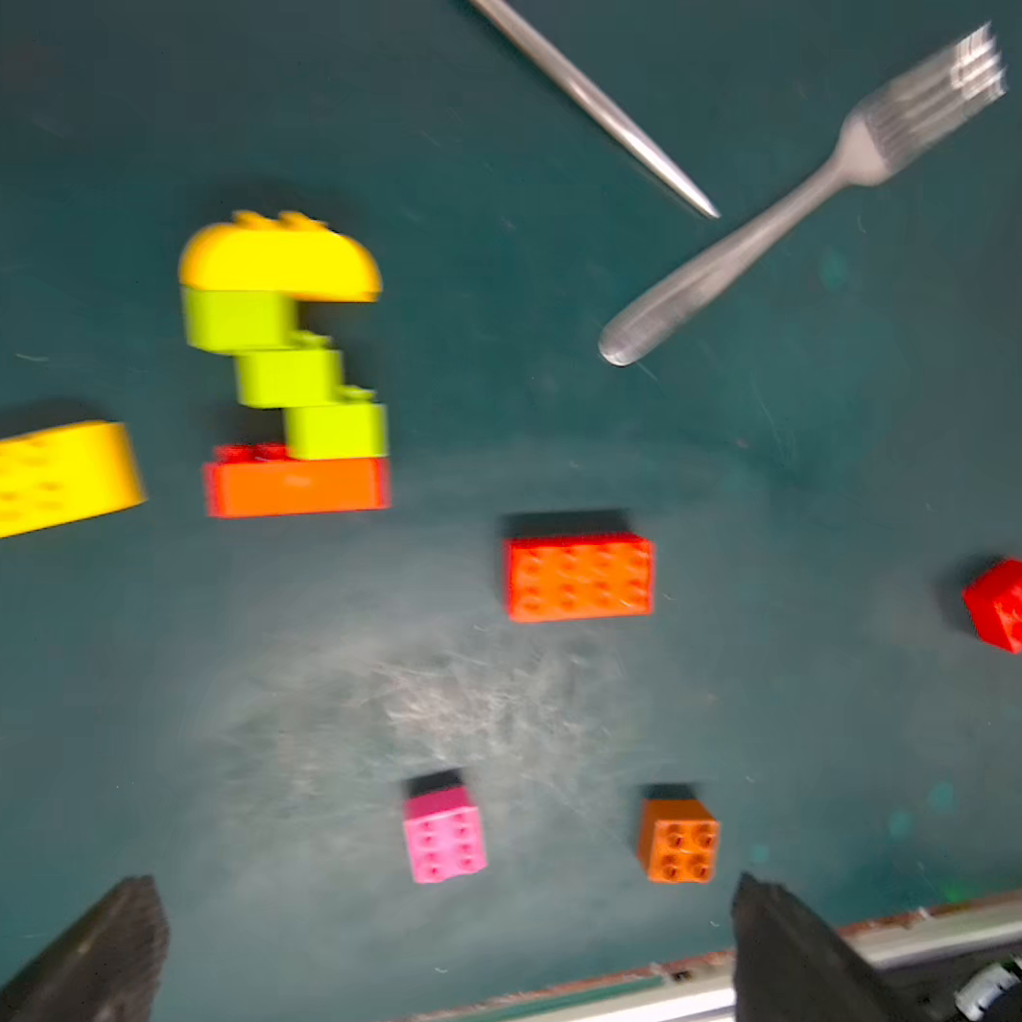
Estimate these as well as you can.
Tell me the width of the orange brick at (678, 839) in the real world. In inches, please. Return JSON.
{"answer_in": 1.5}
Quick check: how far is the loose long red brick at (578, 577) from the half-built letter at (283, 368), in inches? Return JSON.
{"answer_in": 5.9}
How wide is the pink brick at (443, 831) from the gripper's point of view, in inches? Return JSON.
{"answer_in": 1.4}
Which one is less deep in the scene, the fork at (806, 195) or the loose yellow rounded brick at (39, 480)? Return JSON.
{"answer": "loose yellow rounded brick"}
